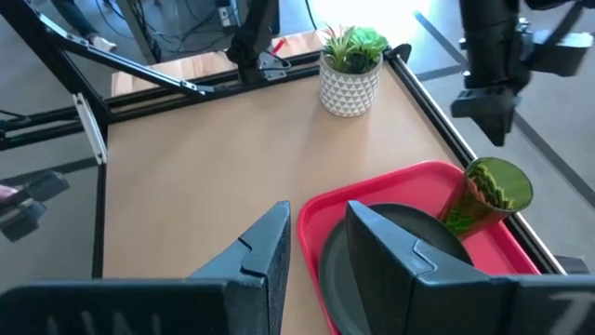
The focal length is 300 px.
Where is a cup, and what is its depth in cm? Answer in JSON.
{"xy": [493, 192], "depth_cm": 46.0}
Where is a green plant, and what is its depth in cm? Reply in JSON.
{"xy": [354, 47], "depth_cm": 60.4}
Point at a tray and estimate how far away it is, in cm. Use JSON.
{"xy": [416, 186], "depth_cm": 60.7}
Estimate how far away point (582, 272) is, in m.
0.84
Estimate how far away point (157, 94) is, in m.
0.77
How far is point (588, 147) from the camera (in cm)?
171.4
